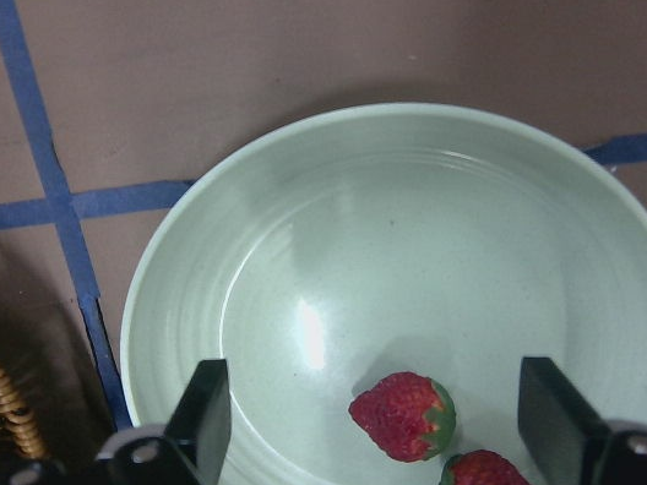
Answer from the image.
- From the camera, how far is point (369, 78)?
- 0.189 m.
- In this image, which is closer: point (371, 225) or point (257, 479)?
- Point (371, 225).
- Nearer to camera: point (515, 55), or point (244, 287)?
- Point (515, 55).
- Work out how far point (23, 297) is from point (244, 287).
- 0.090 m.
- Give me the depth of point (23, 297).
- 0.228 m.
